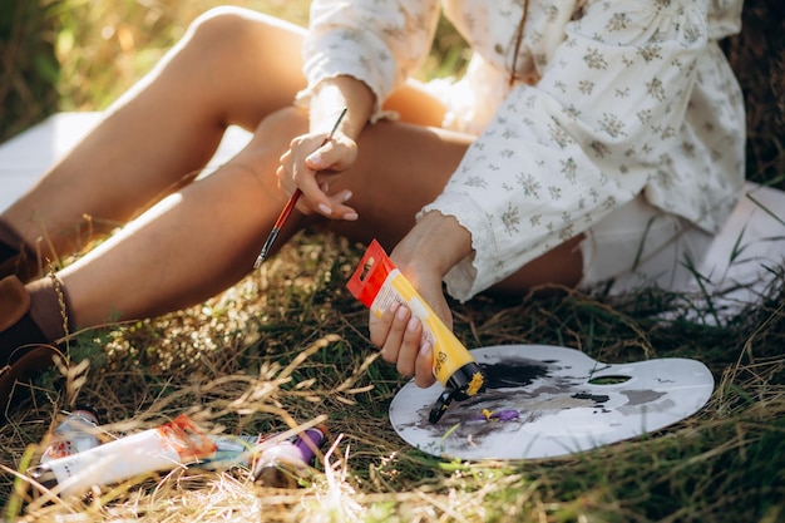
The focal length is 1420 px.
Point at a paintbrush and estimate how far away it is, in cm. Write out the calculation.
Location: (290, 203)
Opposite edges: (255, 267), (345, 108)
Span in the image = sqrt((345 - 255)**2 + (267 - 108)**2) = 183 px
Actual span ~ 18.8 cm
Depth = focal length * actual span / span in the image = 1420 * 18.8 / 183 = 145.9 cm
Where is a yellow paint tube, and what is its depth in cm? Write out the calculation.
Location: (443, 340)
Opposite edges: (364, 255), (473, 395)
Span in the image = sqrt((473 - 364)**2 + (395 - 255)**2) = 177 px
Actual span ~ 17.2 cm
Depth = focal length * actual span / span in the image = 1420 * 17.2 / 177 = 138.0 cm
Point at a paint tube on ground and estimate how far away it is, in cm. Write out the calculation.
Location: (126, 459)
Opposite edges: (33, 489), (206, 437)
Span in the image = sqrt((206 - 33)**2 + (489 - 437)**2) = 181 px
Actual span ~ 17.7 cm
Depth = focal length * actual span / span in the image = 1420 * 17.7 / 181 = 138.9 cm
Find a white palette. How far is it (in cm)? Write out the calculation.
Location: (551, 403)
Opposite edges: (390, 420), (711, 385)
Span in the image = sqrt((711 - 390)**2 + (420 - 385)**2) = 323 px
Actual span ~ 32.7 cm
Depth = focal length * actual span / span in the image = 1420 * 32.7 / 323 = 143.8 cm
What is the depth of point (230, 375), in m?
1.629
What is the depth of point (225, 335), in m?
1.669
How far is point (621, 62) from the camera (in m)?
1.500
